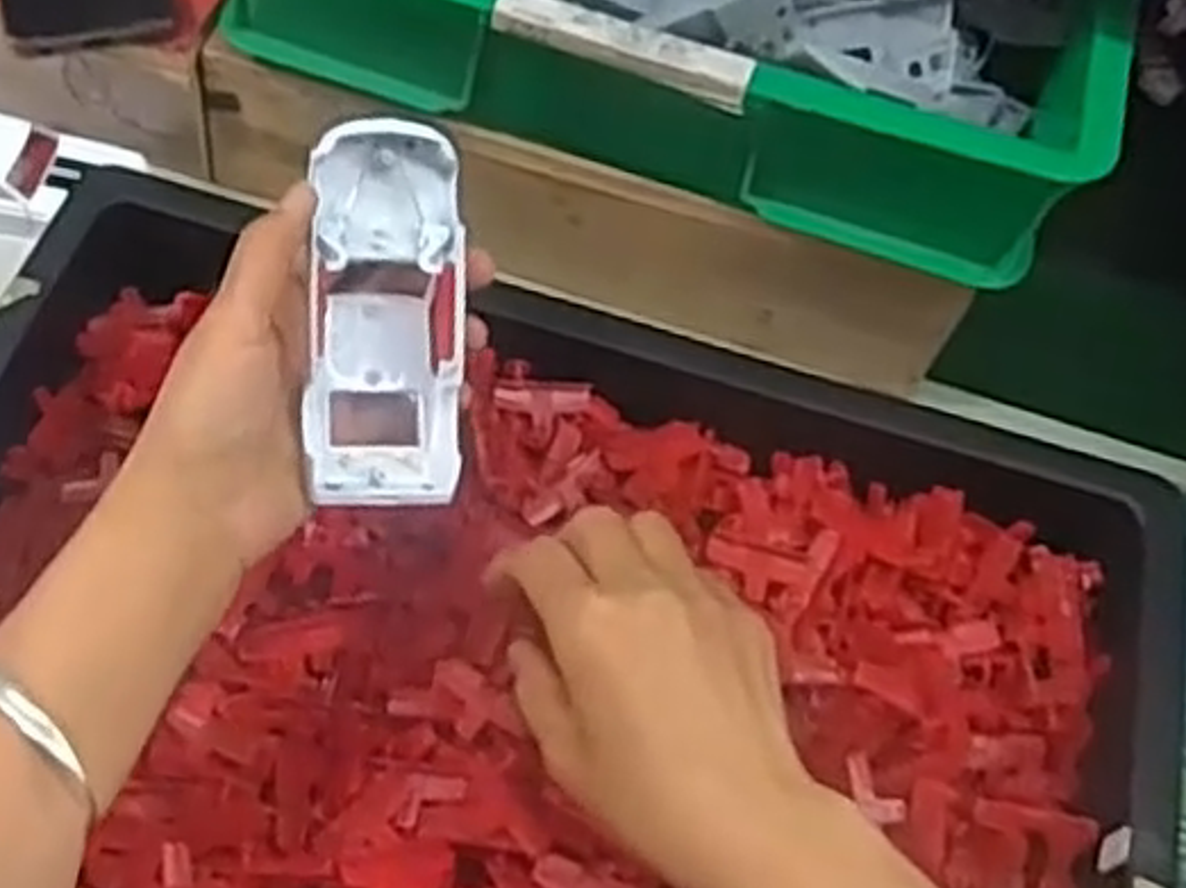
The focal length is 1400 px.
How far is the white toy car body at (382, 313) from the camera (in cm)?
49.0
